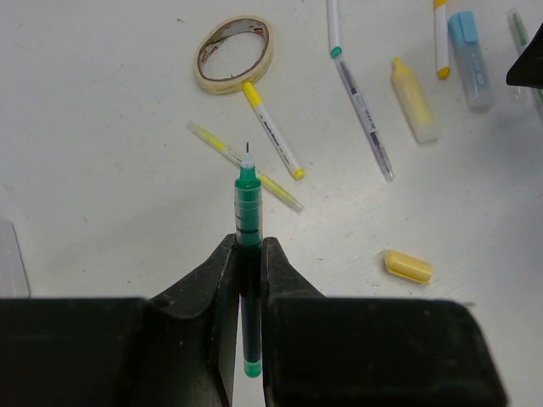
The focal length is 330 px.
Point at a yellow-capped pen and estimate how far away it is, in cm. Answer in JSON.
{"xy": [276, 142], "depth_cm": 34.9}
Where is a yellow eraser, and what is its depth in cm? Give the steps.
Pixel: (407, 265)
Edge pixels: (403, 277), (410, 256)
Span in pixels = √((410 - 403)² + (277 - 256)²) = 22 px
True span ≈ 2.0 cm
Depth = focal length · true span / span in pixels = 330 · 2.0 / 22 = 30.0 cm
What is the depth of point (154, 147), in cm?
35.9
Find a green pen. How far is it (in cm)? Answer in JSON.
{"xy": [247, 200], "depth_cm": 11.7}
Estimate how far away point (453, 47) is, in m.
0.376
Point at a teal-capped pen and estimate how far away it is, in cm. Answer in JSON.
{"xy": [334, 32], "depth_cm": 37.9}
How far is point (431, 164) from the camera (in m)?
0.345
